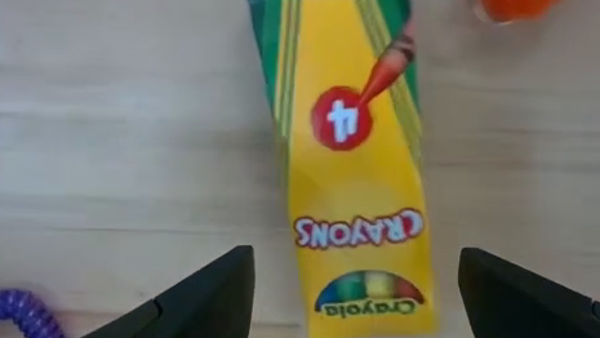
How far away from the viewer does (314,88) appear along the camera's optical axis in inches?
4.04

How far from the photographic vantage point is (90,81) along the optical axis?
0.123 meters

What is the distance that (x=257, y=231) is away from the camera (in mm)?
128

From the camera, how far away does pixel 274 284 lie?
131mm

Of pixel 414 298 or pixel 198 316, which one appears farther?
pixel 414 298

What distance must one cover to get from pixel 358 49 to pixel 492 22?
39mm

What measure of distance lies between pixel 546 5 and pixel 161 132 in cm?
10.6

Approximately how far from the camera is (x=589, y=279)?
0.121 metres

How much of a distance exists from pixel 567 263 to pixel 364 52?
0.088 meters

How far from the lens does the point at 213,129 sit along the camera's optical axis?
0.402 ft

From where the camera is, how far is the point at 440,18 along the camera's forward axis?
11.0 cm

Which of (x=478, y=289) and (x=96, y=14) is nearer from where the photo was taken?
(x=478, y=289)

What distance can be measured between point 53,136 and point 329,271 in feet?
0.299

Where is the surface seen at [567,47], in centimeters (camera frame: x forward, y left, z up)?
(10.9, -7.0, 3.2)

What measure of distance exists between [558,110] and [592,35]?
0.066 ft

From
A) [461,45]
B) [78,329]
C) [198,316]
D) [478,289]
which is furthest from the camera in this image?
[78,329]

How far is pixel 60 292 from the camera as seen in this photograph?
0.456ft

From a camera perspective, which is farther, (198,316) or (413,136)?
(413,136)

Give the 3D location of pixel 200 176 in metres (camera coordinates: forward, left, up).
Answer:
(0.126, 0.029, -0.002)

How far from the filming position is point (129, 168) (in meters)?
0.128

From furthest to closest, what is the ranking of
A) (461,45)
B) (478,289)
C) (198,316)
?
(461,45) → (478,289) → (198,316)

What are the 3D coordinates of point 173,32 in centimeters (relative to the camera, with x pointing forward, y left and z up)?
(11.8, 3.4, 3.7)

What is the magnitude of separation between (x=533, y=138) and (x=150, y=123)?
0.357 feet
